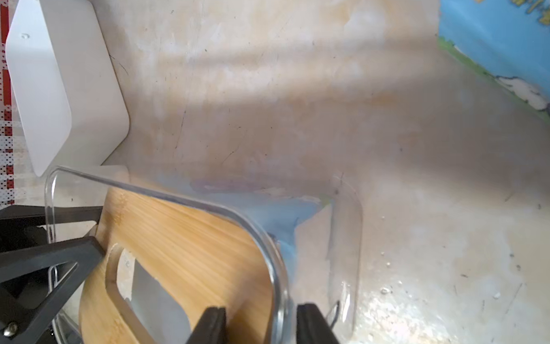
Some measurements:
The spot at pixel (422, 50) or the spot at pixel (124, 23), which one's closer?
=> The spot at pixel (422, 50)
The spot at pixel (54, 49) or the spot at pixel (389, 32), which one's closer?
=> The spot at pixel (389, 32)
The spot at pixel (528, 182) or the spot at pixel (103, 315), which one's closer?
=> The spot at pixel (528, 182)
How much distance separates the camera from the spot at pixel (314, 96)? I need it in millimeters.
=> About 189 millimetres
